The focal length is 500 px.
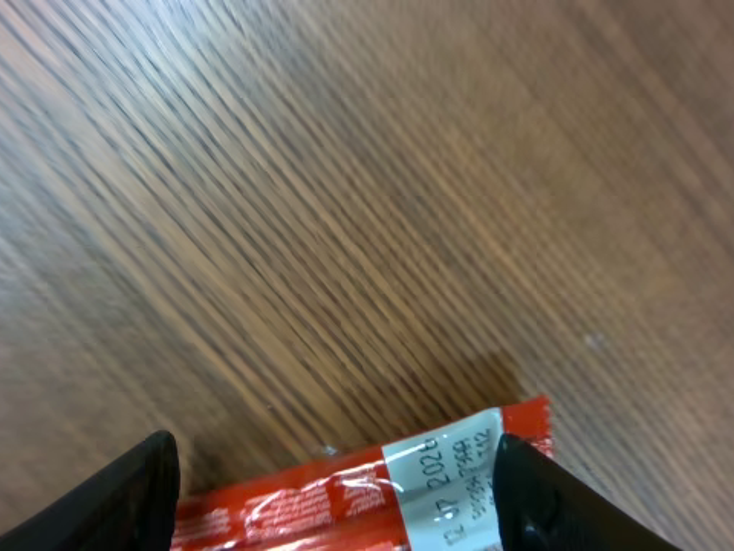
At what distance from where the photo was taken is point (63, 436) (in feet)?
0.33

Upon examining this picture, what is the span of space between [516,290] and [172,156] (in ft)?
0.26

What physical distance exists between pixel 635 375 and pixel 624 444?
1.6cm

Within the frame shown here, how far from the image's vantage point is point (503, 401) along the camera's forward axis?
0.11 m

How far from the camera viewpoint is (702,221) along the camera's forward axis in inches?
4.40

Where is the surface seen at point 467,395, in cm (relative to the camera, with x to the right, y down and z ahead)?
(2.2, 2.6, 10.9)

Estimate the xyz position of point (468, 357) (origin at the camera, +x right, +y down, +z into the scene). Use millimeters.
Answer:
(22, 18, 109)

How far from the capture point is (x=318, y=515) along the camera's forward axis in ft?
0.33

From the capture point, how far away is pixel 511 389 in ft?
0.36

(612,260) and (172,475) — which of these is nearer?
(172,475)

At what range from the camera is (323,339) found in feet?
0.35

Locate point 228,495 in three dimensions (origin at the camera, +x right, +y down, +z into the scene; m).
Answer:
(-0.029, 0.046, 0.102)

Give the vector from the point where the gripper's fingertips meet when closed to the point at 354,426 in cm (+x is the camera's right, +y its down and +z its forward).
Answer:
(0.3, -0.2, 1.3)

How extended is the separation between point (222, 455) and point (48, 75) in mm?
87

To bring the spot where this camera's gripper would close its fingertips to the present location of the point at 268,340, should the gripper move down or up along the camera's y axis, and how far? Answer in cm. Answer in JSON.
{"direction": "up", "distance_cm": 2.1}

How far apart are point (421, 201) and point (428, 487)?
0.190 ft

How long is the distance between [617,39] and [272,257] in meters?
0.09

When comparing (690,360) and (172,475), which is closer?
(172,475)

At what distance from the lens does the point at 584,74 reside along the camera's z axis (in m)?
0.11

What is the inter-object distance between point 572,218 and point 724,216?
34 millimetres

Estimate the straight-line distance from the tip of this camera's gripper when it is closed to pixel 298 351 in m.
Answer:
0.02

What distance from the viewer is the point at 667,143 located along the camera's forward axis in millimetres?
110

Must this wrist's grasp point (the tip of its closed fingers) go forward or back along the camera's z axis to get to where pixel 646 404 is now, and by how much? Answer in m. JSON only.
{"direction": "forward", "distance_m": 0.019}

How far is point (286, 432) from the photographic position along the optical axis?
10.6 centimetres
